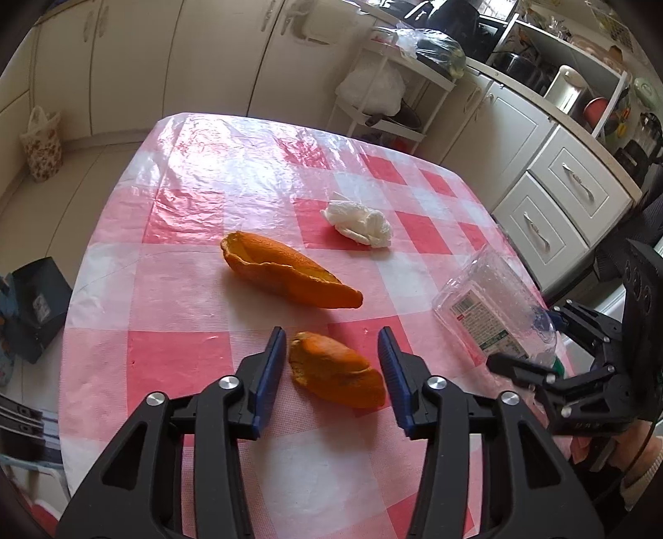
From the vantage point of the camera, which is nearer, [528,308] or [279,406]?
[279,406]

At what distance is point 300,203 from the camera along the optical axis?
20.3 cm

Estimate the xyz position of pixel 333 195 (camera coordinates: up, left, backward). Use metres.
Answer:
(0.067, -0.002, -0.227)

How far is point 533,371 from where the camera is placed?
0.382 ft

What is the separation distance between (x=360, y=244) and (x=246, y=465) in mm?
168

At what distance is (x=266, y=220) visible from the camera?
17.7 centimetres

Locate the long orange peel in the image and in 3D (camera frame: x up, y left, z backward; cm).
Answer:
(286,273), at (-0.2, 2.3, -12.8)

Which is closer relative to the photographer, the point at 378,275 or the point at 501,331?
the point at 501,331

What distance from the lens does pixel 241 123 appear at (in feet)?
0.839

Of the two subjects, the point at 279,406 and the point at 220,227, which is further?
the point at 220,227

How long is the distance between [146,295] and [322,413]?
0.357 ft

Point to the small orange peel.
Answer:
[335, 368]

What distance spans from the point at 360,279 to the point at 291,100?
98.9 centimetres

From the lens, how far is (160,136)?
0.191m

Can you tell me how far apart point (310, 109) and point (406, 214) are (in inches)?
35.87

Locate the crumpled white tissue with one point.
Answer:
(358,223)

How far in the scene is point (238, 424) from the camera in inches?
2.45

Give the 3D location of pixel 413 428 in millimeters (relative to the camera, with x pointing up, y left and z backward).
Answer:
(-49, -25, -65)

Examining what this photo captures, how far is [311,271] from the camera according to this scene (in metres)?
0.136

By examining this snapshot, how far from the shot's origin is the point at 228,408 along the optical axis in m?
0.068
